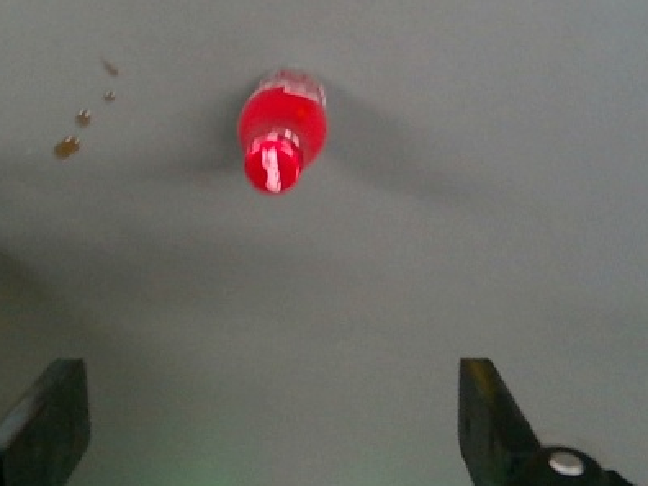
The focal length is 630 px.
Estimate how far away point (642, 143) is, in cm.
48.0
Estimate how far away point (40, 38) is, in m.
0.465
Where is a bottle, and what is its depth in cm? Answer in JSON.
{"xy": [285, 112], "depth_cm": 33.9}
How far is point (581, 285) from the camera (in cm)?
51.0
